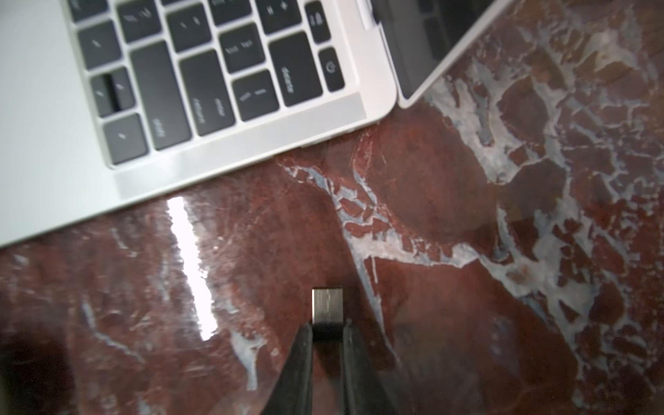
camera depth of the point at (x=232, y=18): 95 millimeters
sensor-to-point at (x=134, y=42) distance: 96 millimeters
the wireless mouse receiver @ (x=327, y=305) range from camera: 93 millimeters
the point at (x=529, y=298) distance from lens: 103 millimeters
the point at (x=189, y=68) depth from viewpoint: 95 millimeters
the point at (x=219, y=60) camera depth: 95 millimeters
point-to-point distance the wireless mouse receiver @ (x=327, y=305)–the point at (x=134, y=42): 128 millimeters
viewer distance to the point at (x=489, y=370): 103 millimeters
